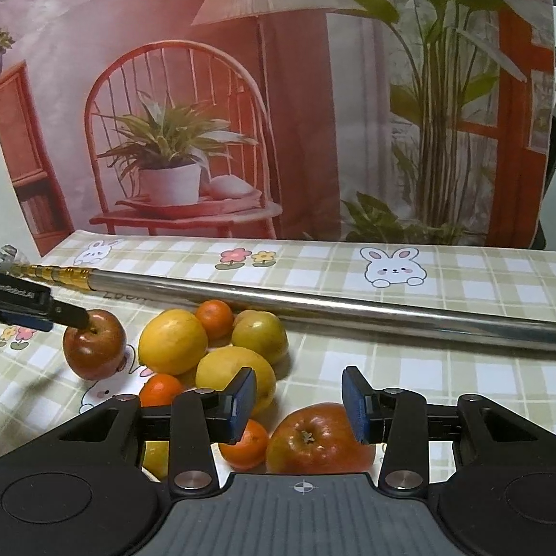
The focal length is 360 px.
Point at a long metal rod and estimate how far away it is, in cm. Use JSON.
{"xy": [472, 328], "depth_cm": 28.8}
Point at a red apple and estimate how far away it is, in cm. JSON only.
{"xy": [95, 350], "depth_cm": 27.3}
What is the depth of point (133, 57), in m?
0.513
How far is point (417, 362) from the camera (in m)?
0.294
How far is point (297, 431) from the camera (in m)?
0.197
